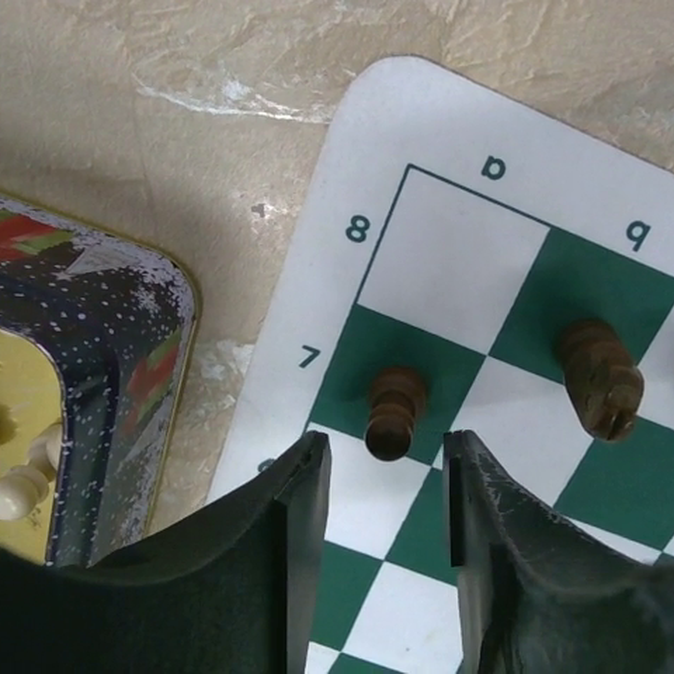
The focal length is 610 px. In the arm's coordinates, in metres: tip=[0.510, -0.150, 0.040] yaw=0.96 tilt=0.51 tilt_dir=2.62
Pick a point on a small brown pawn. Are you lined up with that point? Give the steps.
Small brown pawn: at (398, 386)
Spot straight below the gripper: (394, 444)
Error right in the picture ≈ 0.000 m
Error up in the picture ≈ 0.011 m
Picture right, in the arm's axes = (cos(yaw), sin(yaw)) = (cos(0.96), sin(0.96)) = (0.574, 0.819)
Picture up, in the arm's axes = (-sin(yaw), cos(yaw)) = (-0.819, 0.574)
Move = error right × picture right + error up × picture up = 0.000 × (0.574, 0.819) + 0.011 × (-0.819, 0.574) = (-0.009, 0.006) m
Target = tip + move = (0.510, -0.150) + (-0.009, 0.006) = (0.501, -0.144) m
Length of the move = √((-0.009)² + 0.006²) = 0.011 m
Lined up (within 0.02 m)? 0.011 < 0.02, so yes
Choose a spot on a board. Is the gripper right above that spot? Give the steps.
Board: at (493, 230)
Spot straight below the gripper: (394, 444)
Error right in the picture ≈ 0.022 m
Error up in the picture ≈ 0.050 m
Picture right, in the arm's axes = (cos(yaw), sin(yaw)) = (cos(0.96), sin(0.96)) = (0.574, 0.819)
Picture up, in the arm's axes = (-sin(yaw), cos(yaw)) = (-0.819, 0.574)
Move = error right × picture right + error up × picture up = 0.022 × (0.574, 0.819) + 0.050 × (-0.819, 0.574) = (-0.028, 0.047) m
Target = tip + move = (0.510, -0.150) + (-0.028, 0.047) = (0.482, -0.103) m
Length of the move = √((-0.028)² + 0.047²) = 0.055 m
Lined up (within 0.02 m)? 0.055 ≥ 0.02, so no
